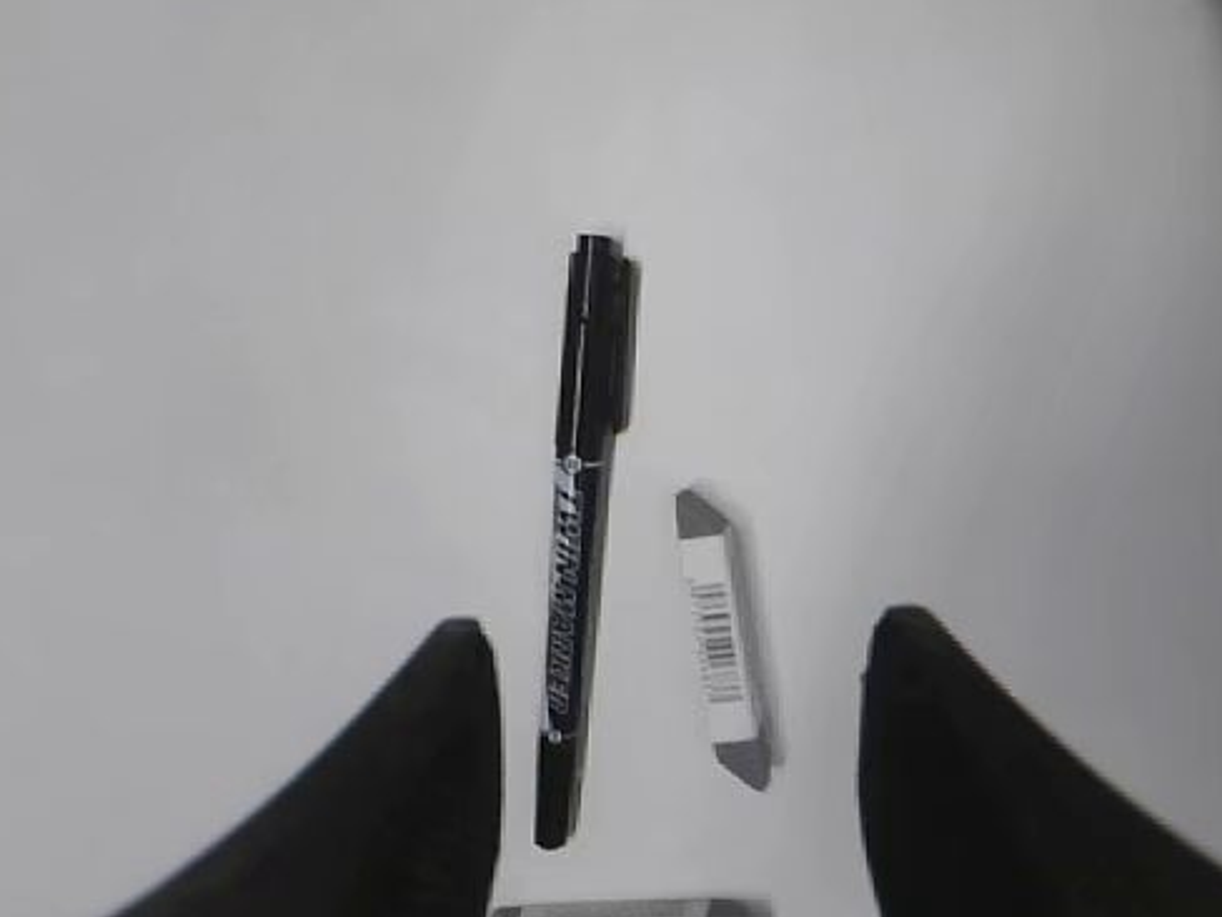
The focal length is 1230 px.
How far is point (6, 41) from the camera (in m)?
0.276
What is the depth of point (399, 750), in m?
0.091
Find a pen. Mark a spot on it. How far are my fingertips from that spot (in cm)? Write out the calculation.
Where the fingertips would meet: pixel (684, 707), depth ≈ 12.1 cm
Pen: pixel (579, 537), depth ≈ 26.5 cm
Ahead = object depth − fingertip depth = 26.5 − 12.1 = 14.4 cm
Right of the fingertips ≈ -2.4 cm
Down from the fingertips ≈ -0.6 cm
Total distance = √(ahead² + right² + down²) = √(14.4² + (-2.4)² + (-0.6)²) = 14.6 cm
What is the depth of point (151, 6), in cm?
27.0
